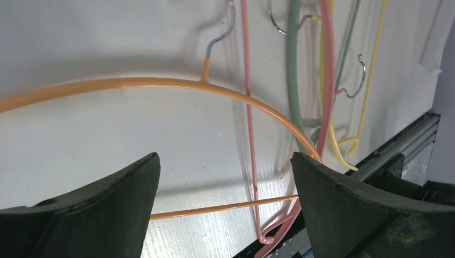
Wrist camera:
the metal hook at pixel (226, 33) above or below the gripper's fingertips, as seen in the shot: above
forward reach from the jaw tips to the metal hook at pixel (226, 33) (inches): 4.4
